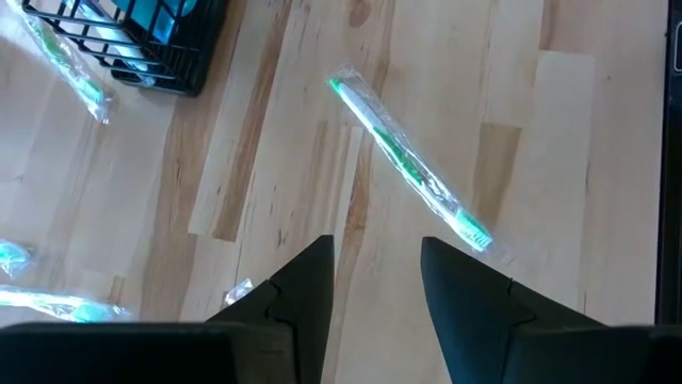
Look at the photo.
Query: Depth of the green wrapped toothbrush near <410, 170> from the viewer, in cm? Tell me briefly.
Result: In this image, the depth of the green wrapped toothbrush near <410, 170> is roughly 27.1cm.
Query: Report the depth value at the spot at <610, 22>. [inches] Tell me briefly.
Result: The z-distance from the camera to the spot at <610, 22> is 11.0in.
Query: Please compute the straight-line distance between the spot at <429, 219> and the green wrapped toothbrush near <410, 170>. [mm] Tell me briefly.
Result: The straight-line distance between the spot at <429, 219> and the green wrapped toothbrush near <410, 170> is 41mm.
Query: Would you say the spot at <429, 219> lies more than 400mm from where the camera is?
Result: no
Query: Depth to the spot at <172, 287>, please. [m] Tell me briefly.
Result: The spot at <172, 287> appears at a camera distance of 0.284m.
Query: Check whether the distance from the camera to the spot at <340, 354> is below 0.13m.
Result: no
